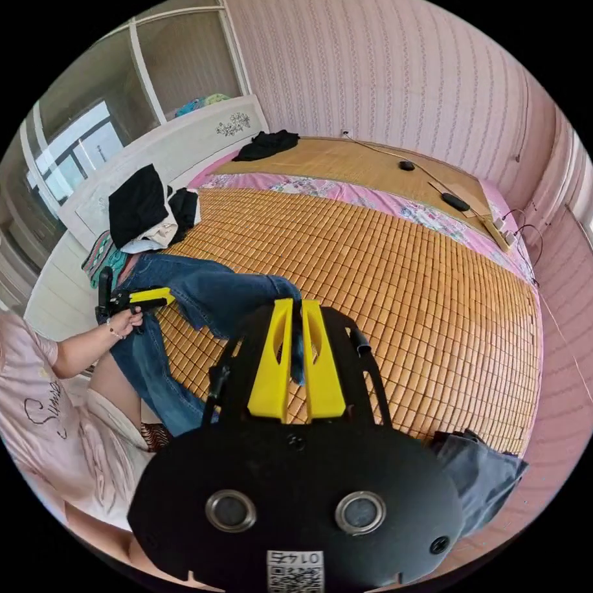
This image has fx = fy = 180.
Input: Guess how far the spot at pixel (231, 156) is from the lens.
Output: About 48.2 in
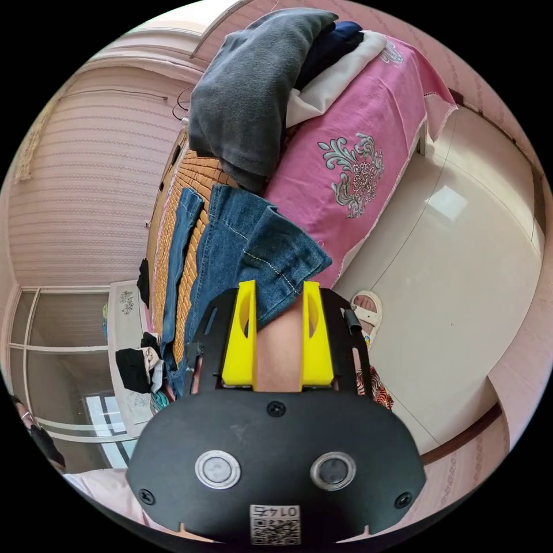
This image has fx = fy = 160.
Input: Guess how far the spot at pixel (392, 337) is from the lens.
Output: About 19.2 in
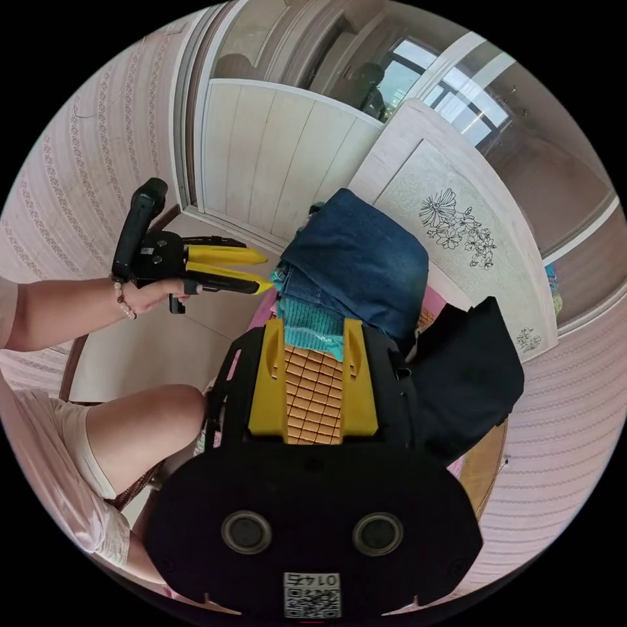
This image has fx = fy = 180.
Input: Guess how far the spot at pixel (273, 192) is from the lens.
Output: About 29.1 in
